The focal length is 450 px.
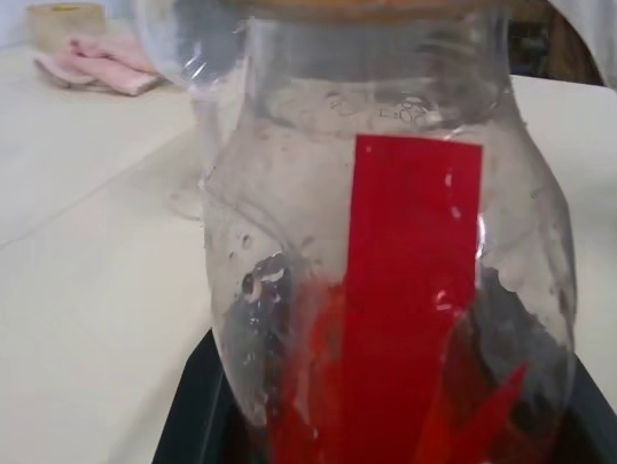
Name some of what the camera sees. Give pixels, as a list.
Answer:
- bright red translucent drink [396, 428]

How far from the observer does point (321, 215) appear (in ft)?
0.28

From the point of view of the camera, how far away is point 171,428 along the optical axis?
67 mm

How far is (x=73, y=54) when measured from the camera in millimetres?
520

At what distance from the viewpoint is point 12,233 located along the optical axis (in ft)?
1.00

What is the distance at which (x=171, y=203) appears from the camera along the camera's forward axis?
1.075 feet

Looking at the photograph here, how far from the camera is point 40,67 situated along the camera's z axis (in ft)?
1.74
